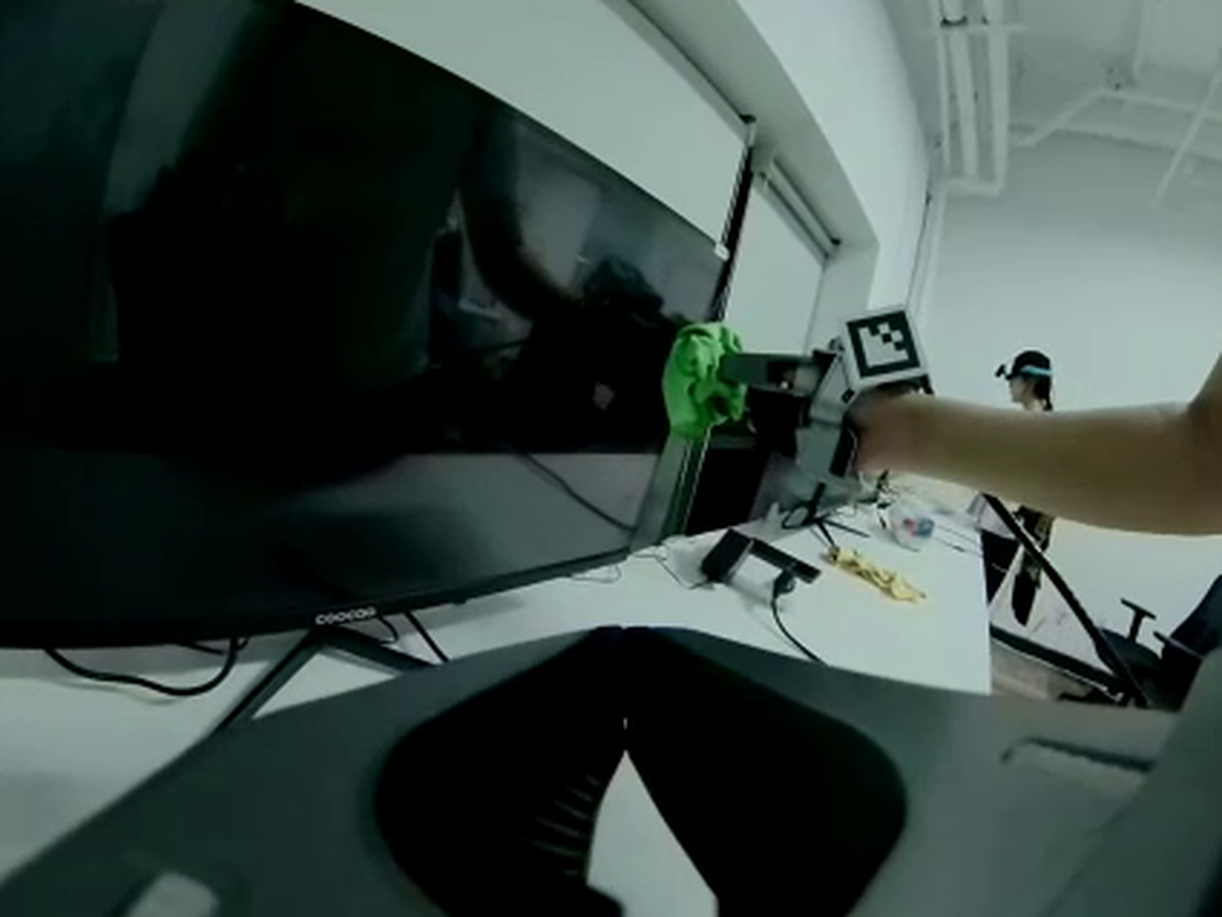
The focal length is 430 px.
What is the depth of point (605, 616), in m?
0.537
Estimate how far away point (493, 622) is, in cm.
46.5
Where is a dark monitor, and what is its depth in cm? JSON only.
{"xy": [237, 326], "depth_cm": 17.4}
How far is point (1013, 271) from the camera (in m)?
2.009
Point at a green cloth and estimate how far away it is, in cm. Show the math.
Pixel: (697, 398)
Opposite edges: (696, 325), (709, 430)
Apparent size = √((709 - 696)² + (430 - 325)²) = 106 px
Real size ≈ 10.9 cm
Distance = focal length × real size / apparent size = 430 × 10.9 / 106 = 44.2 cm
